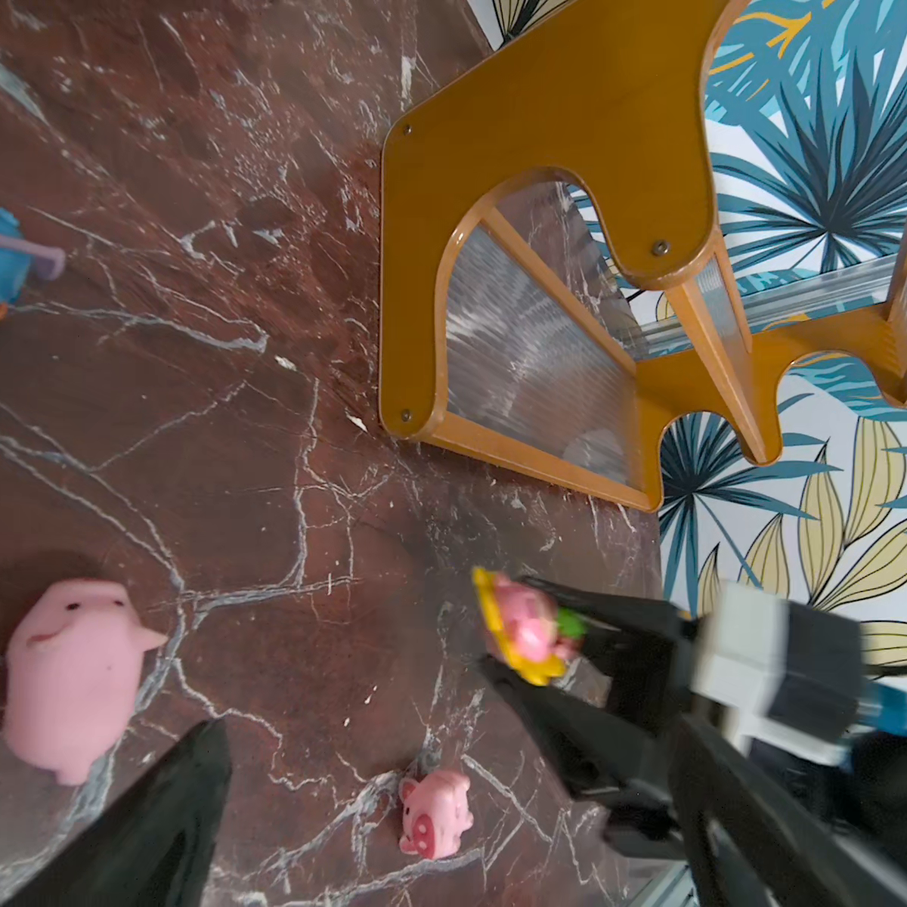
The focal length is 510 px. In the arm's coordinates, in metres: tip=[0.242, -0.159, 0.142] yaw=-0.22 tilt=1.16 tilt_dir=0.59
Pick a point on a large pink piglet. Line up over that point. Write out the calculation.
Large pink piglet: pixel (69, 674)
Where the gripper would land: (140, 687)
Gap right in the image ≈ -0.021 m
Gap up in the image ≈ 0.006 m
Image right, in the arm's axes = (cos(yaw), sin(yaw)) = (cos(-0.22), sin(-0.22)) = (0.976, -0.218)
Image up, in the arm's axes = (-sin(yaw), cos(yaw)) = (0.218, 0.976)
Move = gap right × image right + gap up × image up = -0.021 × (0.976, -0.218) + 0.006 × (0.218, 0.976) = (-0.019, 0.010) m
Goal = tip + move = (0.242, -0.159) + (-0.019, 0.010) = (0.223, -0.149) m
Length of the move = √((-0.019)² + 0.010²) = 0.021 m
Already lined up (within 0.02 m)? 0.021 ≥ 0.02, so no
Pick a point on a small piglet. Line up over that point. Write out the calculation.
Small piglet: pixel (435, 814)
Where the gripper would land: (140, 687)
Gap right in the image ≈ 0.141 m
Gap up in the image ≈ -0.071 m
Image right, in the arm's axes = (cos(yaw), sin(yaw)) = (cos(-0.22), sin(-0.22)) = (0.976, -0.218)
Image up, in the arm's axes = (-sin(yaw), cos(yaw)) = (0.218, 0.976)
Move = gap right × image right + gap up × image up = 0.141 × (0.976, -0.218) + (-0.071) × (0.218, 0.976) = (0.122, -0.100) m
Goal = tip + move = (0.242, -0.159) + (0.122, -0.100) = (0.364, -0.259) m
Length of the move = √(0.122² + (-0.100)²) = 0.158 m
Already lined up (within 0.02 m)? 0.158 ≥ 0.02, so no
